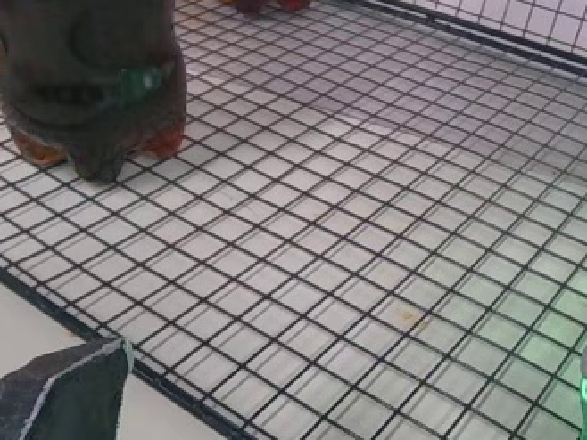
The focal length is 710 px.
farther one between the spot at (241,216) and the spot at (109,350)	the spot at (241,216)
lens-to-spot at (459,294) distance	8 in
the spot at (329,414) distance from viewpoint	7 in
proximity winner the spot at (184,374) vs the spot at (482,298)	the spot at (184,374)
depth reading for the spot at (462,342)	8 in
